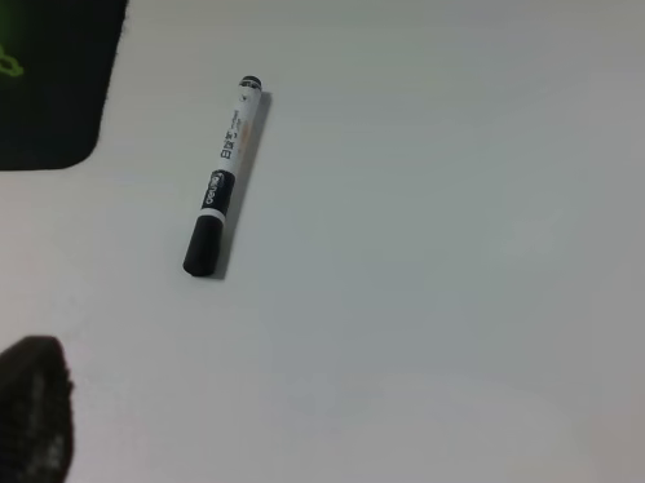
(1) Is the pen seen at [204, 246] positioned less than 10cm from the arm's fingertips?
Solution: Nope.
